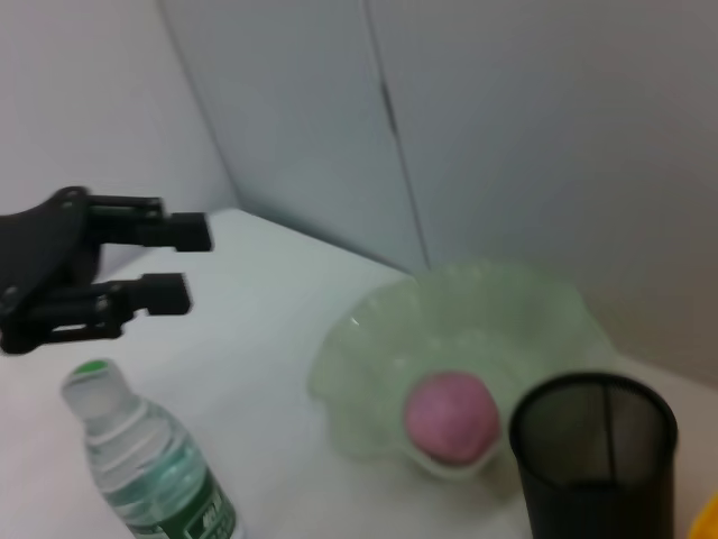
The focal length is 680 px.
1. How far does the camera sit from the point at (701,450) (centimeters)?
44.1
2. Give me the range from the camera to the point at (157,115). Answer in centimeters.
84.5
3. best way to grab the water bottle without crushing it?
Grip gently around the body, keep it upright.
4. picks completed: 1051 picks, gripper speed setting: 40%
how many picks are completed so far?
1051 picks
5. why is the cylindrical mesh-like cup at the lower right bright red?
It isn't red, the cup is black.
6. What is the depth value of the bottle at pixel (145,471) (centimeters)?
39.3
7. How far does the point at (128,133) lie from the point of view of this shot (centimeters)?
82.9
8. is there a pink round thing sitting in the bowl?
Yes, there is.
